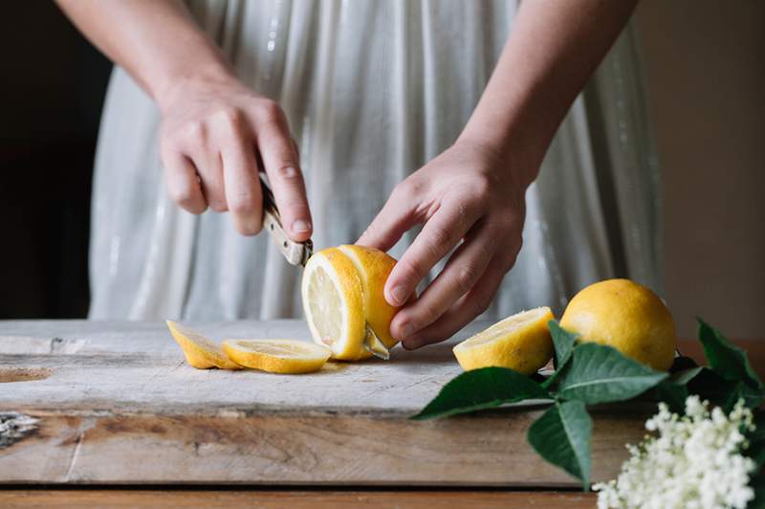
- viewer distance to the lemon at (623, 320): 736 mm
